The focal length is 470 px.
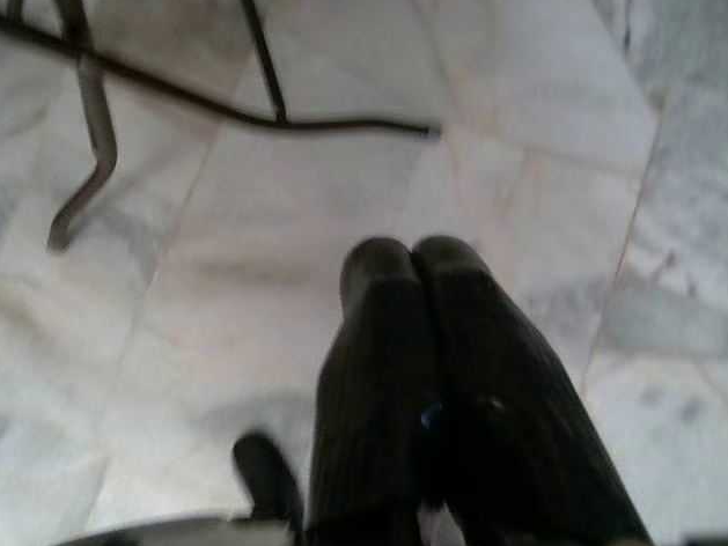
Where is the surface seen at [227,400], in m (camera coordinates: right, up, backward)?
(-0.195, -0.182, -0.669)

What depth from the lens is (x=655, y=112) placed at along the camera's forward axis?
2.238 feet

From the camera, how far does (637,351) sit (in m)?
0.649

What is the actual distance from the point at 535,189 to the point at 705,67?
12.11 inches

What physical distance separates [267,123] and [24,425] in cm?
58.5

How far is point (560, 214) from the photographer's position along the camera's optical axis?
0.679m

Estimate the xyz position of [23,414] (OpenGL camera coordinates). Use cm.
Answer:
(-51.3, -21.4, -70.7)

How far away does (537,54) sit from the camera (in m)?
0.722

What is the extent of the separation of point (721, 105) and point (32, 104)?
111.8cm

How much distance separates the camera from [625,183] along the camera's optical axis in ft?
2.223

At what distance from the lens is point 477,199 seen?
2.243ft

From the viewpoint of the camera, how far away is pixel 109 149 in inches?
21.84

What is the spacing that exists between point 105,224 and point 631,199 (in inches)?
31.58

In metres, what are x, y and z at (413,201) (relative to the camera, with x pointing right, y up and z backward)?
(0.072, 0.104, -0.691)

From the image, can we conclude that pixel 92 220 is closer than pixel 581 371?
No

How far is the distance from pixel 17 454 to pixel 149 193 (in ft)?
1.421

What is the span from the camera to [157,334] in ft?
2.290

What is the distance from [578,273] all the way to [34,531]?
2.828ft

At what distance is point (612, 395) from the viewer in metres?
0.644
